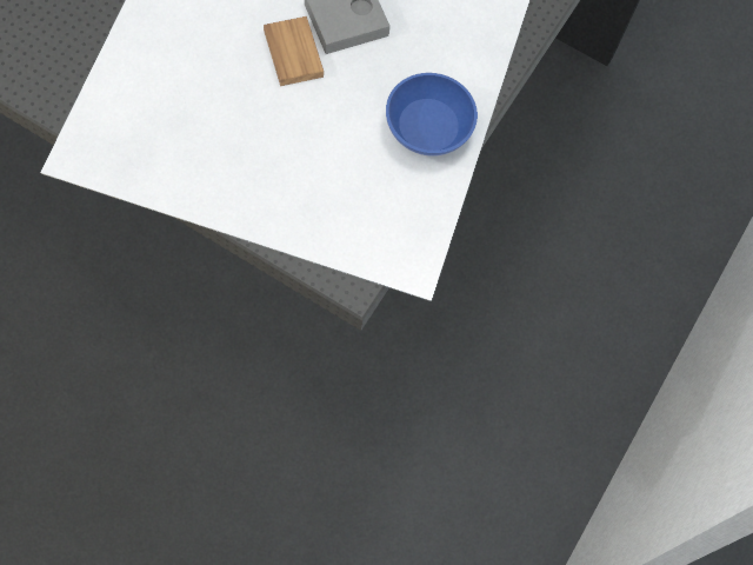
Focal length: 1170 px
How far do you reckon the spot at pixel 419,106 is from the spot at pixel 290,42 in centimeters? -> about 13.1 cm
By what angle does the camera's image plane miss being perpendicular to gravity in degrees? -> about 22°
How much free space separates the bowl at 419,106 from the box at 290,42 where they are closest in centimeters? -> about 6.7 cm
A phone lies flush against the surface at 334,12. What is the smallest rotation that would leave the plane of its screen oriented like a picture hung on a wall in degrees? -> about 90°
